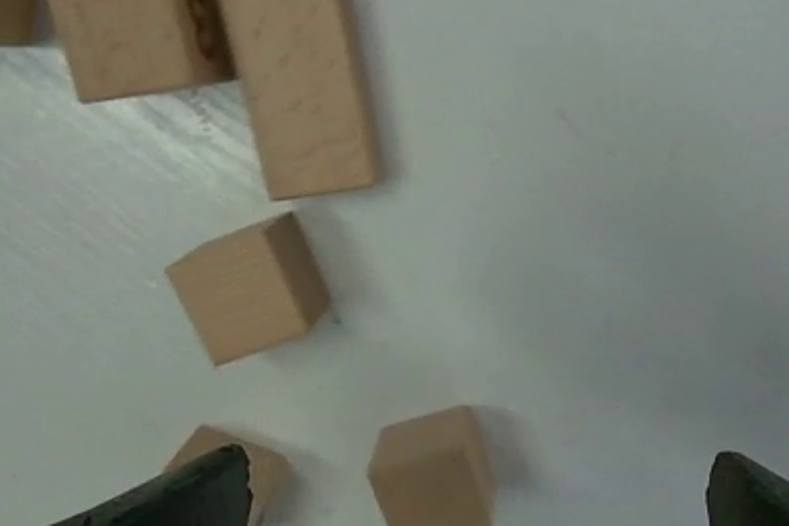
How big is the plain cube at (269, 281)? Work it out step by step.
Actual size ≈ 3.9 cm
Opposite edges: (190, 316), (316, 262)
Size in pixels = sqrt((316 - 190)^2 + (316 - 262)^2) = 137 px
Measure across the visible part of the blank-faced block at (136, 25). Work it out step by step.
Actual size ≈ 3.7 cm
Opposite edges: (61, 38), (217, 12)
Size in pixels = sqrt((217 - 61)^2 + (38 - 12)^2) = 158 px
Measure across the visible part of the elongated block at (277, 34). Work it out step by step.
Actual size ≈ 3.1 cm
Opposite edges: (231, 43), (351, 20)
Size in pixels = sqrt((351 - 231)^2 + (43 - 20)^2) = 122 px
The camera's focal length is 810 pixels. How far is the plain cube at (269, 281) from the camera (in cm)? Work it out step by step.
Depth = focal length * actual size / size in pixels = 810 * 3.9 / 137 = 23.1 cm
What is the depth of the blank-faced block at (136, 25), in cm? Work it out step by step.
Depth = focal length * actual size / size in pixels = 810 * 3.7 / 158 = 19.0 cm
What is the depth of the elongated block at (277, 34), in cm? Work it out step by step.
Depth = focal length * actual size / size in pixels = 810 * 3.1 / 122 = 20.6 cm
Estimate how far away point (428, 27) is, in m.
0.21
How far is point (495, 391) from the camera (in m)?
0.25
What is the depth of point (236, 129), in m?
0.23
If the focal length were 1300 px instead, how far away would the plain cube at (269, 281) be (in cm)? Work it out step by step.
Depth = focal length * actual size / size in pixels = 1300 * 3.9 / 137 = 37.0 cm
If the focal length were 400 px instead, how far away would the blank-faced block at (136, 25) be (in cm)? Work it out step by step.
Depth = focal length * actual size / size in pixels = 400 * 3.7 / 158 = 9.4 cm
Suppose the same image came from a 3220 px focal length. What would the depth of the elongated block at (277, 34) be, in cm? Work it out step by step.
Depth = focal length * actual size / size in pixels = 3220 * 3.1 / 122 = 81.8 cm
